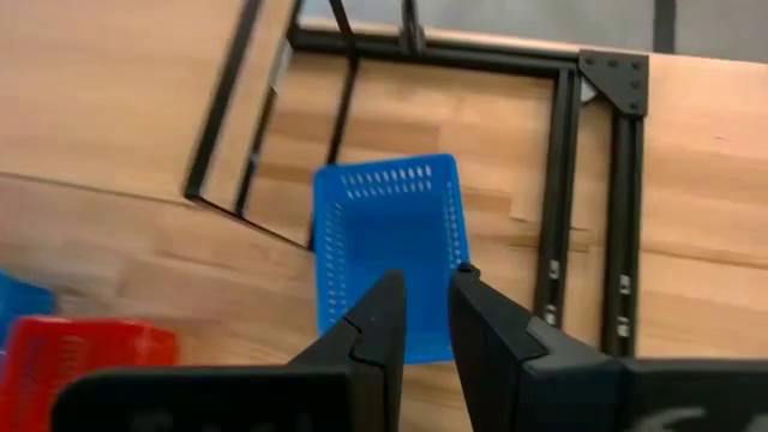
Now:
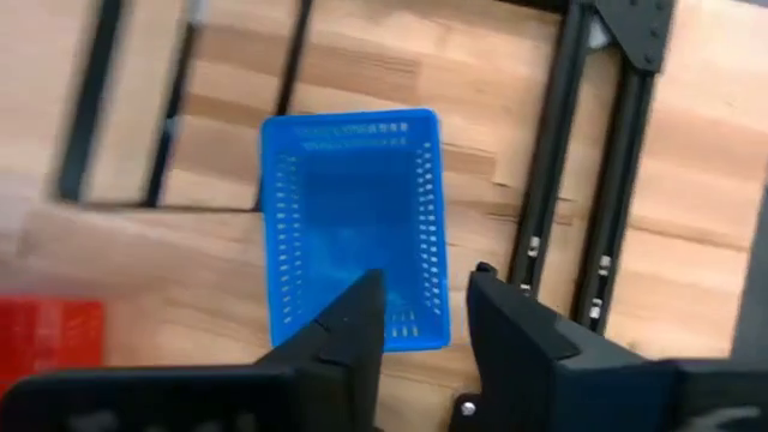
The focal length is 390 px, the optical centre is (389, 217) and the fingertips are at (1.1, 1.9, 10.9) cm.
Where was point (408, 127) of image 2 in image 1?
[431, 169]
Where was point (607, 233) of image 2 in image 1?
[623, 254]
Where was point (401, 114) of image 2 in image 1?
[424, 159]
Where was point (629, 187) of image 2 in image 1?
[637, 213]
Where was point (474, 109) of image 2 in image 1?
[489, 159]
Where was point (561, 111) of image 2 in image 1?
[563, 153]
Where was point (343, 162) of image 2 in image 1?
[380, 206]
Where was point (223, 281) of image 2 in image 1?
[279, 314]
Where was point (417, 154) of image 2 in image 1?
[441, 193]
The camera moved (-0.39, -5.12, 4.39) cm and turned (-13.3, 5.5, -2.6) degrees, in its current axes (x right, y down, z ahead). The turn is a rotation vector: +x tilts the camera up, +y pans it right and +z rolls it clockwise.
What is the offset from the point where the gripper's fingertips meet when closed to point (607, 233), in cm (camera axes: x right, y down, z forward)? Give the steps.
Same point in image 1: (623, 254)
Lens distortion: small
Without the rotation = (623, 254) rotated by (13.3, -5.5, 2.6) degrees = (575, 173)
Disparity in y = 173 - 233 = -60 px
Pixels from centre = 173 - 217 = -44 px
Depth = (focal length * move down - pixels from centre * move ahead) / disparity = (390 * (-5.12) - (-44) * 4.39) / (-60) = (-1996.8 - (-193.16)) / (-60) = -1803.64 / (-60) = 30.1 cm
Right of the camera = (x - centre x) * depth / focal length = (607 - 389) * 30.1 / 390 = 16.8 cm
Down from the camera = (y - centre y) * depth / focal length = (233 - 217) * 30.1 / 390 = 1.2 cm
From the fingertips = (right, down, depth) - fingertips = (16.8, 1.2, 30.1) - (1.1, 1.9, 10.9) = (15.7, -0.7, 19.2) cm
Would the fingertips close on that exact spot? no
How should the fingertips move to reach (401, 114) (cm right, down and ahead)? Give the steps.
Same point in image 1: (424, 159)
Lens distortion: small
Without the rotation = (424, 159) rotated by (13.3, -5.5, 2.6) degrees = (392, 63)
Disparity in y = 63 - 114 = -51 px
Pixels from centre = 63 - 217 = -154 px
Depth = (focal length * move down - pixels from centre * move ahead) / disparity = (390 * (-5.12) - (-154) * 4.39) / (-51) = (-1996.8 - (-676.06)) / (-51) = -1320.74 / (-51) = 25.9 cm
Right of the camera = (x - centre x) * depth / focal length = (401 - 389) * 25.9 / 390 = 0.8 cm
Down from the camera = (y - centre y) * depth / focal length = (114 - 217) * 25.9 / 390 = -6.8 cm
From the fingertips = (right, down, depth) - fingertips = (0.8, -6.8, 25.9) - (1.1, 1.9, 10.9) = (-0.3, -8.7, 15.0) cm
Would the fingertips close on that exact spot? no
